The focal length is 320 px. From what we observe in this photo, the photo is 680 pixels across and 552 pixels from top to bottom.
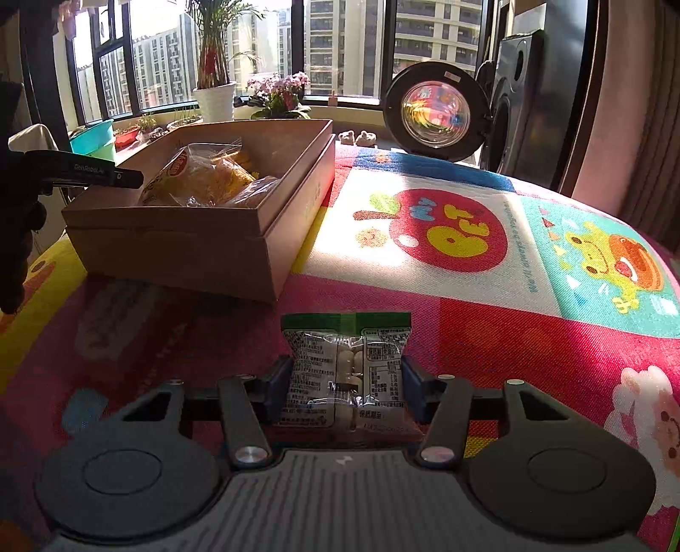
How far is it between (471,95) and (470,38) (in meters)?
1.014

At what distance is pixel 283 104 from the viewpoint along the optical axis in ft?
5.997

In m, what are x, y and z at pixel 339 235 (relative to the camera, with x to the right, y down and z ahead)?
(-0.005, -0.043, 0.264)

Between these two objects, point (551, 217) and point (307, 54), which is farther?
point (307, 54)

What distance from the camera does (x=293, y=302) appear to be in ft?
0.677

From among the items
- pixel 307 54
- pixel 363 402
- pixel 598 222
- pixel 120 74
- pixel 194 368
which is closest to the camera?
pixel 363 402

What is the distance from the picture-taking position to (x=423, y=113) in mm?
1336

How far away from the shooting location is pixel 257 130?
1.039ft

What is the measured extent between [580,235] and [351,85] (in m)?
2.339

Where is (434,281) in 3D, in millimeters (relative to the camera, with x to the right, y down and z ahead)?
(64, -4, 225)

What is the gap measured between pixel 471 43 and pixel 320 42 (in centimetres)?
110.7

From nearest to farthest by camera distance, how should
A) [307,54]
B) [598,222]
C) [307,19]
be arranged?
[598,222] → [307,19] → [307,54]

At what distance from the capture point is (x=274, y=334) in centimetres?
18.7

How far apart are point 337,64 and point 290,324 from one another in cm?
249.5

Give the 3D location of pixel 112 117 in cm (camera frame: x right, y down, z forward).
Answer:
(-279.0, -202.9, 260.8)

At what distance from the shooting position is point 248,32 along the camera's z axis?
5.874ft

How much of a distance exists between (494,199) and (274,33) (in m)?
2.496

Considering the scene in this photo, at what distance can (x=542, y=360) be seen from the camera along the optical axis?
6.85 inches

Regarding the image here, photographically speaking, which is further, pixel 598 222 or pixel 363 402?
pixel 598 222

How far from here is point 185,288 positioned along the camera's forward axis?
0.697 ft

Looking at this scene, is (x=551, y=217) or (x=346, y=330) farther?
(x=551, y=217)

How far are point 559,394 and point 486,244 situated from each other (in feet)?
0.490

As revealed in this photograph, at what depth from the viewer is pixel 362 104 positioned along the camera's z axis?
205.7 cm
